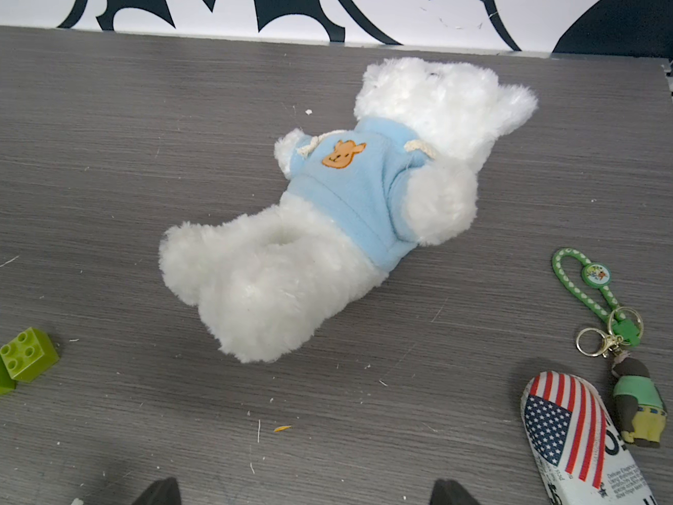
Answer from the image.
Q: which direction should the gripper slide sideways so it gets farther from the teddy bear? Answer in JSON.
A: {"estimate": "left"}
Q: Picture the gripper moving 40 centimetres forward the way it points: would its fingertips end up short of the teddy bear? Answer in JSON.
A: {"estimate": false}
